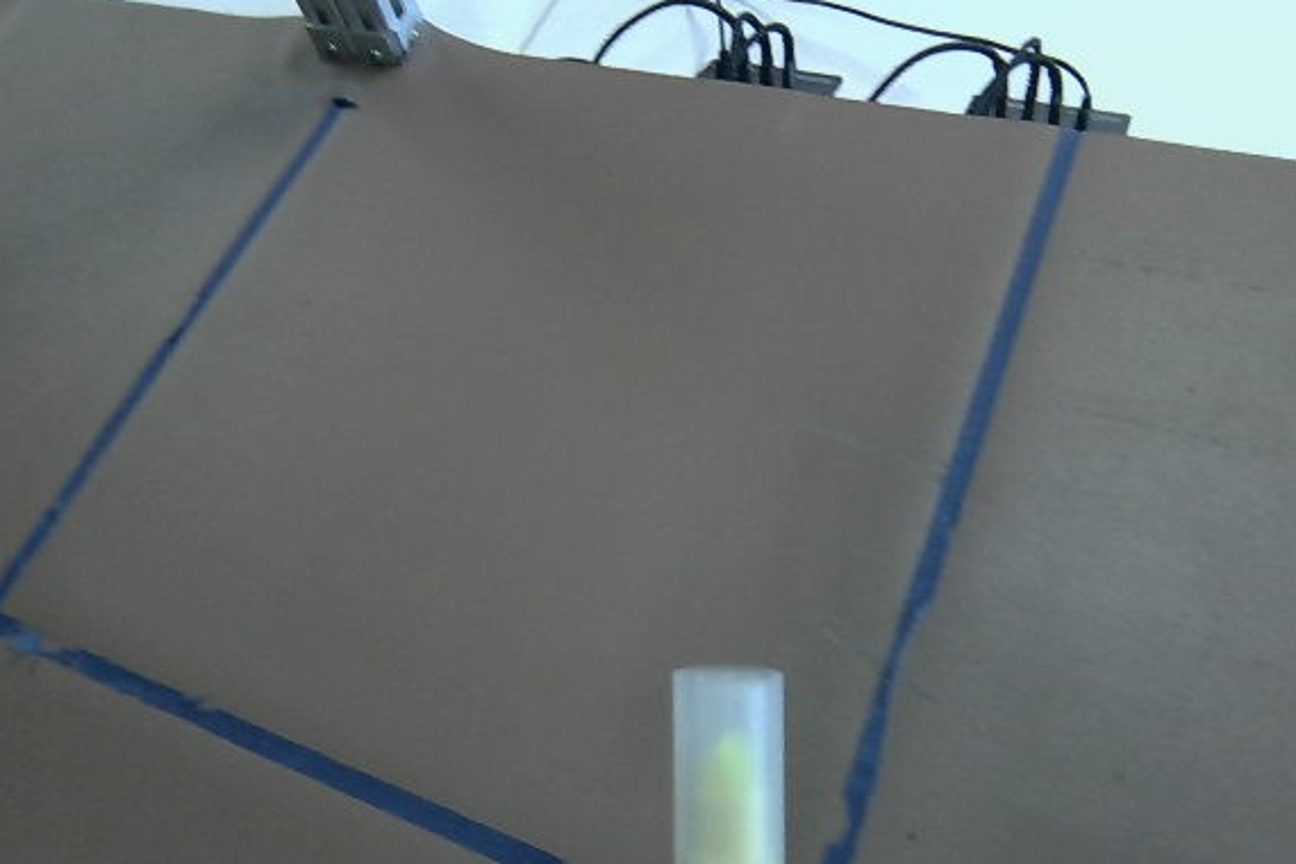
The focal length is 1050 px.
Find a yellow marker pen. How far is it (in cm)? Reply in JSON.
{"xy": [737, 730], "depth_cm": 15.1}
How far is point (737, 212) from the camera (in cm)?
55.4
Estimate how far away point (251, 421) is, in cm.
55.6
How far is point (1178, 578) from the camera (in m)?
0.40
